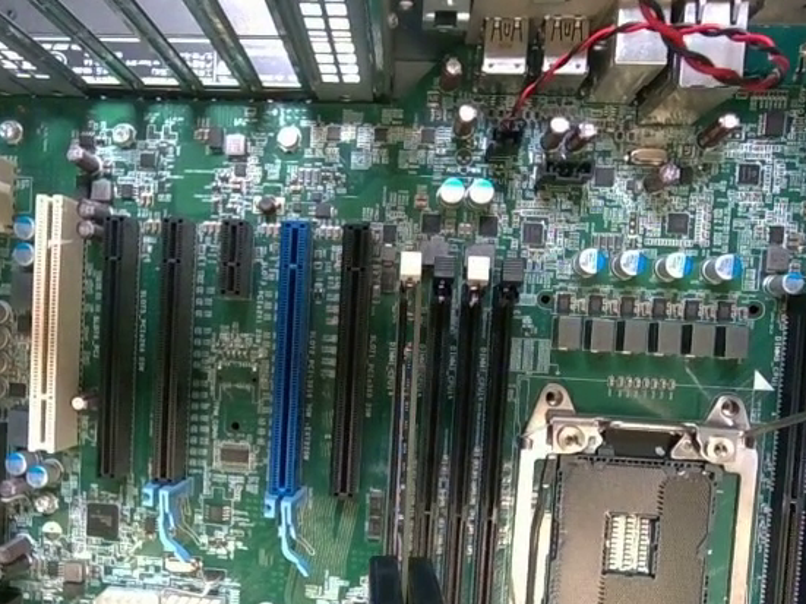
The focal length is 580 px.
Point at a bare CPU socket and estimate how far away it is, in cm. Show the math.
Position in the image: (628, 541)
Opposite edges: (553, 542), (703, 548)
Apparent size = √((703 - 553)² + (548 - 542)²) = 150 px
Actual size ≈ 4.9 cm
Distance = focal length × actual size / apparent size = 580 × 4.9 / 150 = 18.9 cm
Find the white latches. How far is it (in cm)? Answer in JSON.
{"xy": [411, 265], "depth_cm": 17.7}
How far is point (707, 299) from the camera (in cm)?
18.6
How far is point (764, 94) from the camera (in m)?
0.183
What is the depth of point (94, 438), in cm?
20.6
